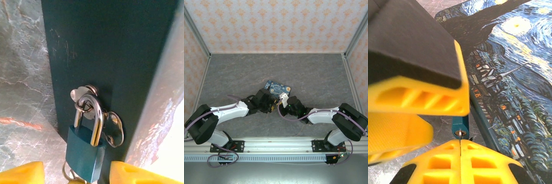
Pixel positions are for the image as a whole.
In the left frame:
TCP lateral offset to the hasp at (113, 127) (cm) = right: 2
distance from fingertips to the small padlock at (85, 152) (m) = 0.01
